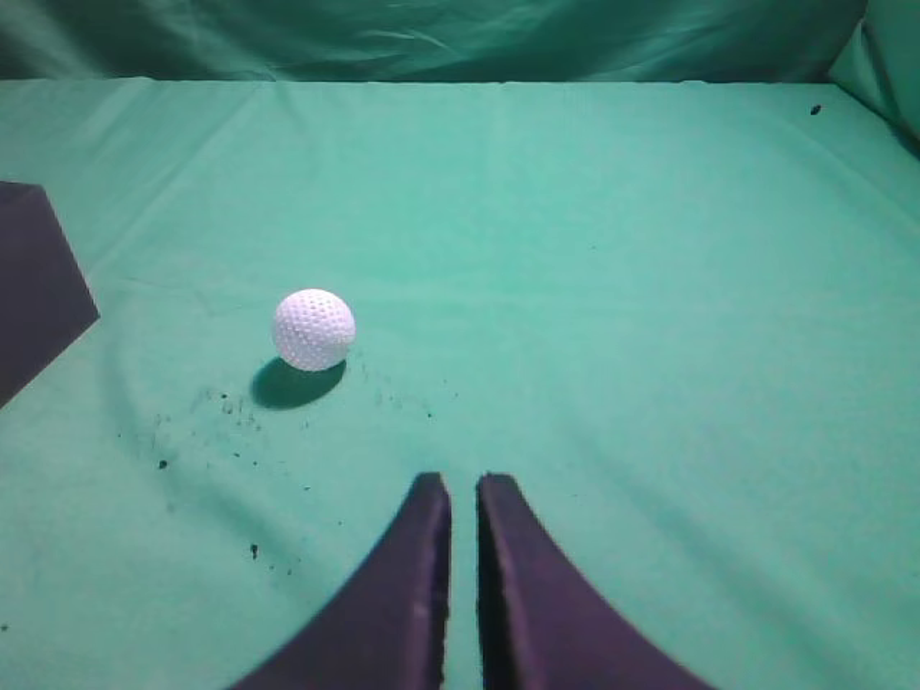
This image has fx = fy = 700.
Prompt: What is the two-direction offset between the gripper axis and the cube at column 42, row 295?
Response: 20.0cm left, then 6.1cm down

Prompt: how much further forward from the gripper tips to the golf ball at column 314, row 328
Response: ~19.5cm

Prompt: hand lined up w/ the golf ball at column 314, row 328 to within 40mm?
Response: no

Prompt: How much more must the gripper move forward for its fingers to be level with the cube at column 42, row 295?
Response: ~23.0cm

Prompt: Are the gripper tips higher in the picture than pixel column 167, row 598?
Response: yes

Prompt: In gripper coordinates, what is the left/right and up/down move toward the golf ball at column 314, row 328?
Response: 6.2cm left, then 6.5cm down

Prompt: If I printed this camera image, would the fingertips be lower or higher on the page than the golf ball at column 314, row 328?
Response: lower

